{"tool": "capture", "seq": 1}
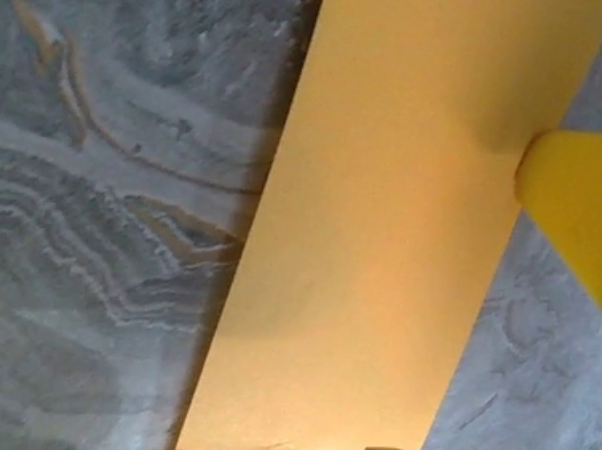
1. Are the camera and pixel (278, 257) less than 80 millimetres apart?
No
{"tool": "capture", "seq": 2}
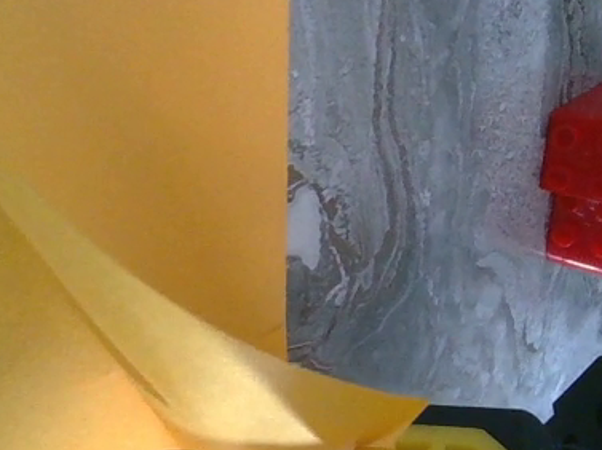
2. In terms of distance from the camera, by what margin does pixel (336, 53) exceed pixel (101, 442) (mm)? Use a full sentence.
Along the optical axis, pixel (336, 53) lies beyond pixel (101, 442) by 30 millimetres.
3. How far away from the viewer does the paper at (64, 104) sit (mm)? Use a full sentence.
The distance between the lens and the paper at (64, 104) is 85 millimetres.
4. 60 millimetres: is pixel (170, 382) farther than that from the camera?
Yes
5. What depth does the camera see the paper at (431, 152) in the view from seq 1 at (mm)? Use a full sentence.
By my estimate, the paper at (431, 152) in the view from seq 1 is 120 millimetres from the camera.
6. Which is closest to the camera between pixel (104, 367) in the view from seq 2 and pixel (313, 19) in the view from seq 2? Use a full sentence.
Of pixel (104, 367) in the view from seq 2 and pixel (313, 19) in the view from seq 2, nearest the camera position is pixel (104, 367) in the view from seq 2.
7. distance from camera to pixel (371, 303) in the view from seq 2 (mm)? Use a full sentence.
The distance from the camera to pixel (371, 303) in the view from seq 2 is 175 millimetres.
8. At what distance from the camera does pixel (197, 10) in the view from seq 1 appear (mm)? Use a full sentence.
The camera sees pixel (197, 10) in the view from seq 1 at a depth of 74 millimetres.
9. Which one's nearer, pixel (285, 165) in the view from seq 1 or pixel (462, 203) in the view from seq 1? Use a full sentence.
Weighing pixel (285, 165) in the view from seq 1 against pixel (462, 203) in the view from seq 1 for camera distance, the nearer is pixel (285, 165) in the view from seq 1.
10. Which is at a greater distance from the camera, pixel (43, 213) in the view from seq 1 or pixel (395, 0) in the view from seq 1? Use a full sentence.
Comparing pixel (395, 0) in the view from seq 1 and pixel (43, 213) in the view from seq 1, the more distant object is pixel (395, 0) in the view from seq 1.
